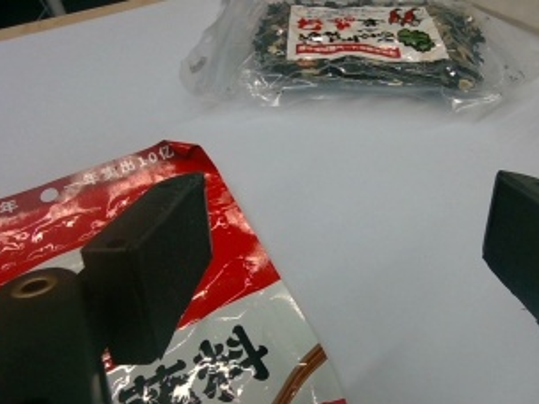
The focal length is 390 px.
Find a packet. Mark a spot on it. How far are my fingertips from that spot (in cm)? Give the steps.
Where the fingertips would meet: at (341, 196), depth ≈ 10.8 cm
Packet: at (284, 52), depth ≈ 28.6 cm
Ahead = object depth - fingertip depth = 28.6 - 10.8 = 17.8 cm
Right of the fingertips ≈ -3.4 cm
Down from the fingertips ≈ -11.5 cm
Distance = √(ahead² + right² + down²) = √(17.8² + (-3.4)² + (-11.5)²) = 21.5 cm
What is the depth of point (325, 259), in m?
0.191
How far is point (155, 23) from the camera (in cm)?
35.5
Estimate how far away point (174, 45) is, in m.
0.330
